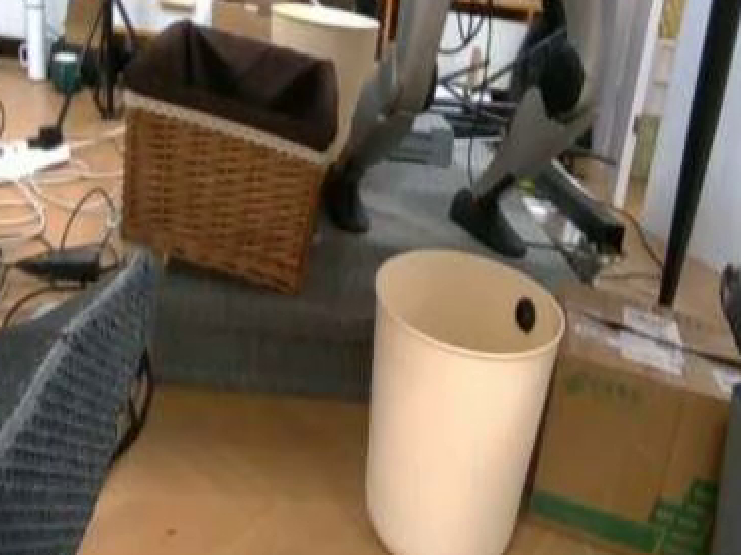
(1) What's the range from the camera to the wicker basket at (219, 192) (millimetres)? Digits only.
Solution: 999
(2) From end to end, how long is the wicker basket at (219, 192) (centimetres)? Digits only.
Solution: 29.0
